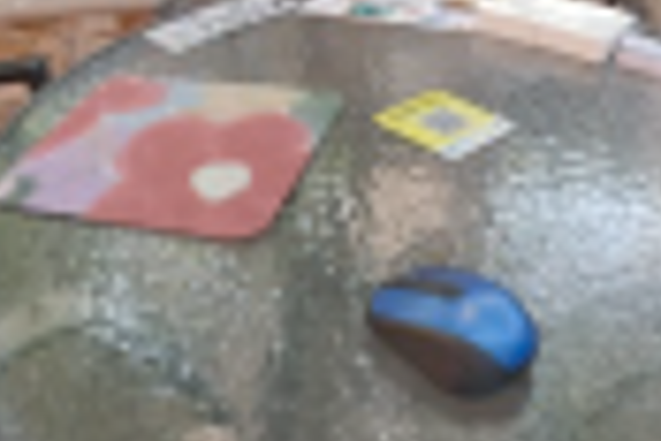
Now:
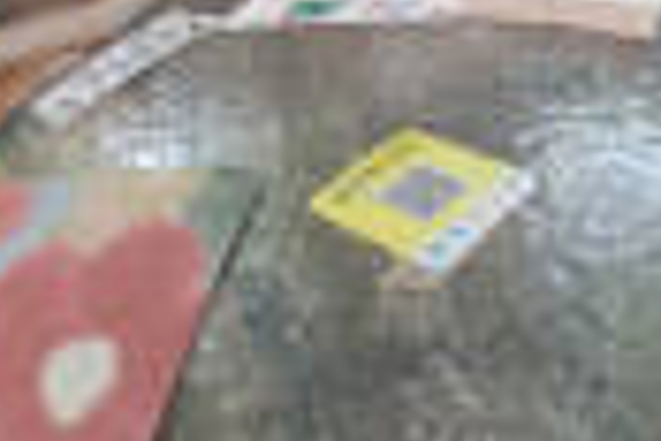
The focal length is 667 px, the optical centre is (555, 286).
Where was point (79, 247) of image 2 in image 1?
[212, 118]
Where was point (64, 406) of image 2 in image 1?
[211, 192]
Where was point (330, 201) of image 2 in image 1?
[387, 117]
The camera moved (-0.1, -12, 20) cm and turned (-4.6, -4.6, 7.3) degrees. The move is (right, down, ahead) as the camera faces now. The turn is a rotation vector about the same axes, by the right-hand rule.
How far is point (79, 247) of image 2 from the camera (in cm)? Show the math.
Same point in image 1: (212, 118)
Lens distortion: too large to triangulate
Depth ≈ 29.0 cm
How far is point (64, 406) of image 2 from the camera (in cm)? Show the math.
Same point in image 1: (211, 192)
Lens distortion: too large to triangulate
Depth ≈ 22.1 cm
